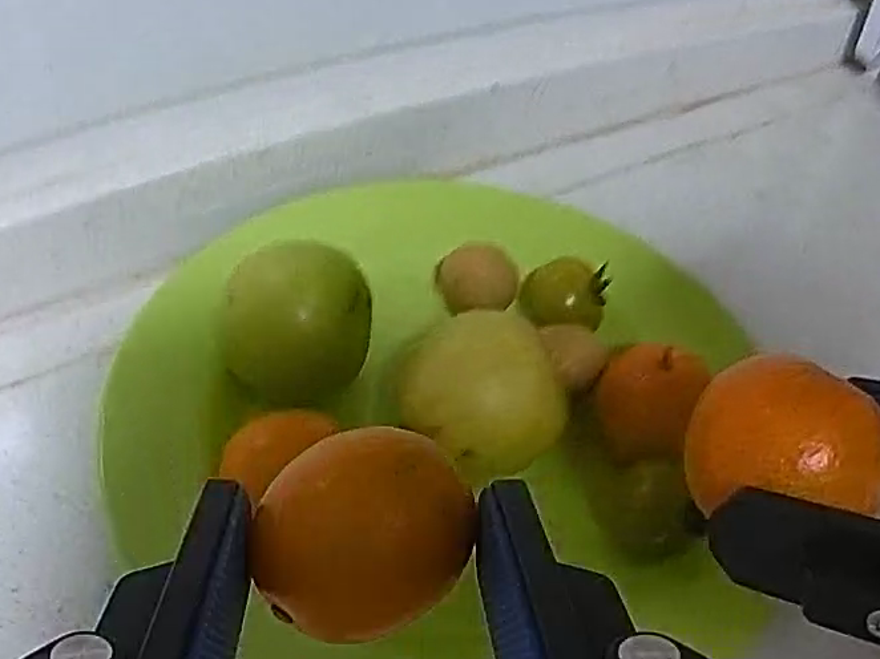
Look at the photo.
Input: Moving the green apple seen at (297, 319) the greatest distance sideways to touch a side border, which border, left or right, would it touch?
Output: right
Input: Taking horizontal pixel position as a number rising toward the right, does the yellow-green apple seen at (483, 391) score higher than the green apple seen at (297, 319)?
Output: yes
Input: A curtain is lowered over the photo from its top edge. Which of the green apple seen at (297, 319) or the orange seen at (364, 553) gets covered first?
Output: the green apple
